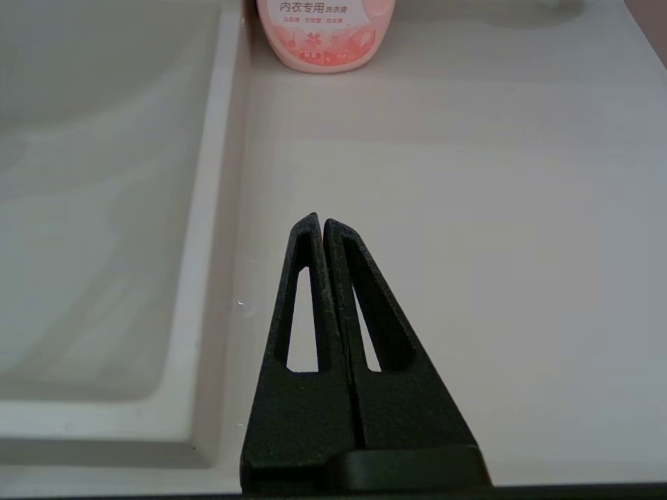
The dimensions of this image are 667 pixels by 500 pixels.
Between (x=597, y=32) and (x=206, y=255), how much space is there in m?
0.431

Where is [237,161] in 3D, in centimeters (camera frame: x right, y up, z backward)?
(-6.9, 6.3, -31.2)

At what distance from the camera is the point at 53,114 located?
390 millimetres

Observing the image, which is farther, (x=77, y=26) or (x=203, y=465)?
(x=77, y=26)

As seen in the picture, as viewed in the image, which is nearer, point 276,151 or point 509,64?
point 276,151

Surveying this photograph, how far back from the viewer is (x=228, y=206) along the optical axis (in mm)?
282

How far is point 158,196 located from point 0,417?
18.4 cm

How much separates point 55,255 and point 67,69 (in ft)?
0.552

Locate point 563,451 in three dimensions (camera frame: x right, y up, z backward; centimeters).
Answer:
(12.3, -10.8, -24.9)

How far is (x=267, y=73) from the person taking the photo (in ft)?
1.250

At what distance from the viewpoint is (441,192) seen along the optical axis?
331 mm

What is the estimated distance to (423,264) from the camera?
30.0 centimetres

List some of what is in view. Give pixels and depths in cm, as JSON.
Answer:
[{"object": "counter", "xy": [471, 243], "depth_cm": 31.1}]

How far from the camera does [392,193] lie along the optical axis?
12.87 inches

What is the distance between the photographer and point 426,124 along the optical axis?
36.5cm

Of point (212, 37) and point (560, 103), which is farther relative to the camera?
point (560, 103)

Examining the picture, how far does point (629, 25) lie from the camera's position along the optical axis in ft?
1.481

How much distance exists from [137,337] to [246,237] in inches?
3.85
